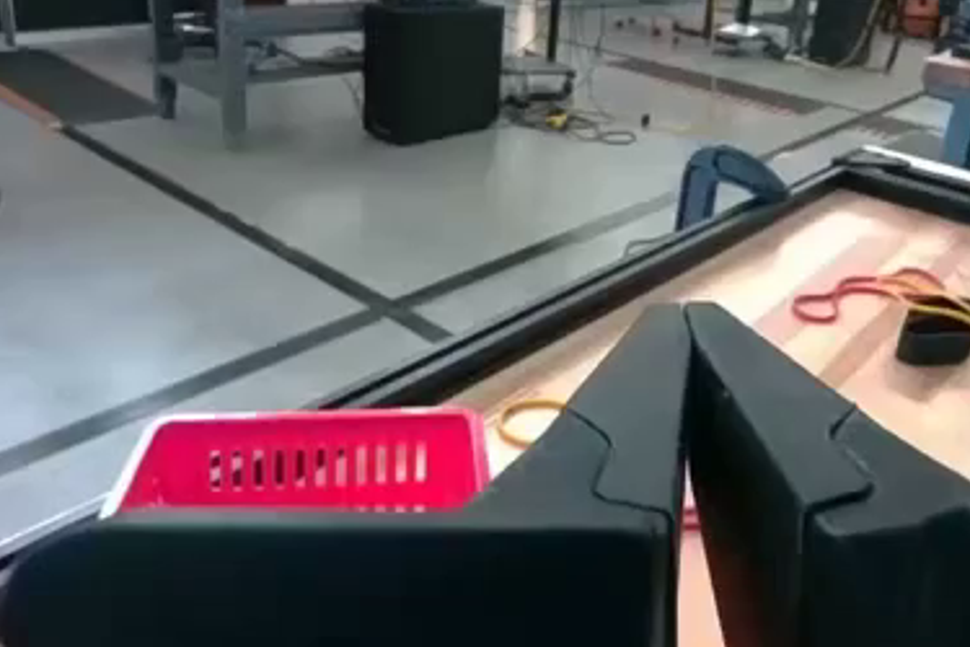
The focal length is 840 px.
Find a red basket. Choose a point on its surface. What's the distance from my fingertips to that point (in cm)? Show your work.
Where the fingertips would meet: pixel (690, 346), depth ~ 11.0 cm
Red basket: pixel (358, 461), depth ~ 29.5 cm
Ahead = object depth - fingertip depth = 29.5 - 11.0 = 18.5 cm
Right of the fingertips ~ -10.0 cm
Down from the fingertips ~ 7.3 cm
Straight-line distance = sqrt(ahead**2 + right**2 + down**2) = sqrt(18.5**2 + (-10.0)**2 + 7.3**2) = 22.3 cm
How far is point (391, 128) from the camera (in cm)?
360.6
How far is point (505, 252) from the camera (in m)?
2.726
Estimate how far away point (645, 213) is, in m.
3.168
